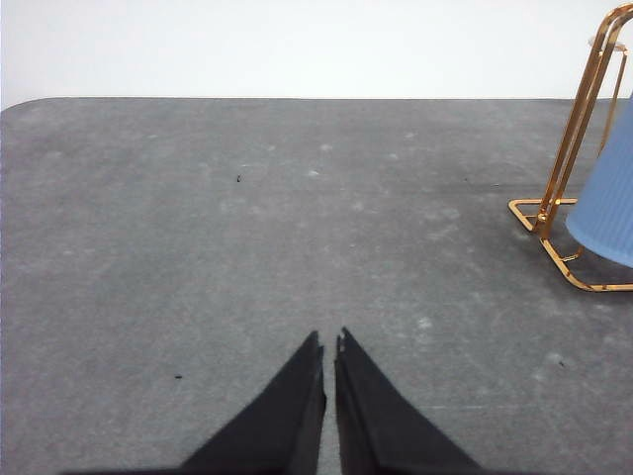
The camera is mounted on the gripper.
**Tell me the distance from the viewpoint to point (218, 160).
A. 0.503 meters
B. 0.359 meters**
A. 0.503 meters

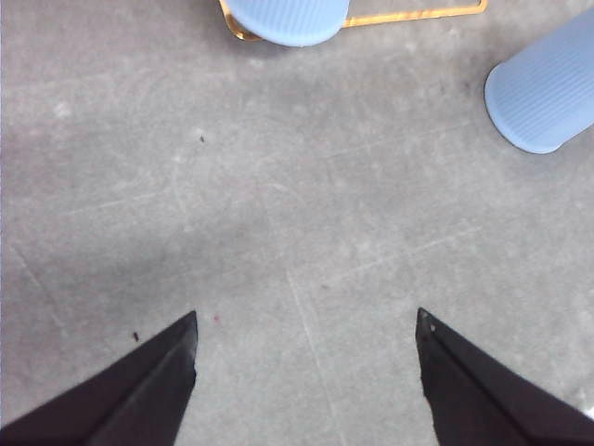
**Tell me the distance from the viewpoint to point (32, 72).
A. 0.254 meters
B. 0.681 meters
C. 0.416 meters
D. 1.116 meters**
A. 0.254 meters

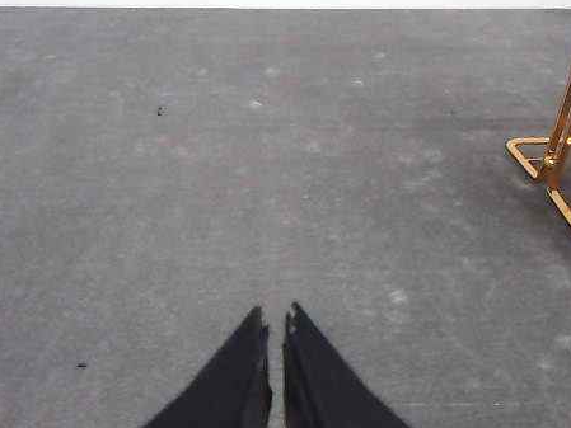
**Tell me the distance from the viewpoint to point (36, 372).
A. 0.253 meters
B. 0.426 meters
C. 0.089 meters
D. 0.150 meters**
A. 0.253 meters

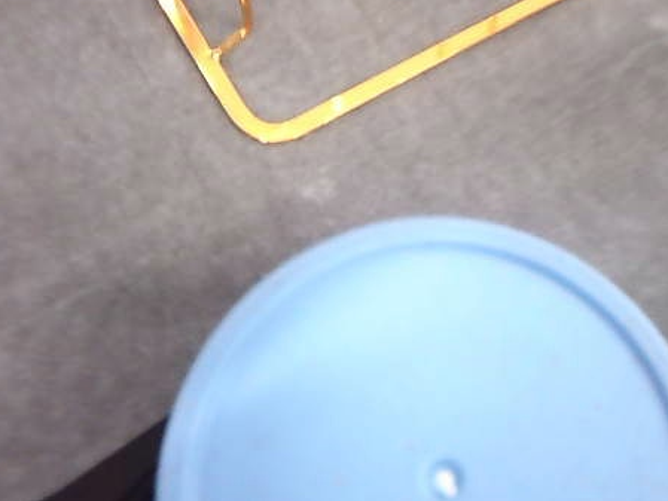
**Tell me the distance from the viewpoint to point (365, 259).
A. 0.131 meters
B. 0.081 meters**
B. 0.081 meters

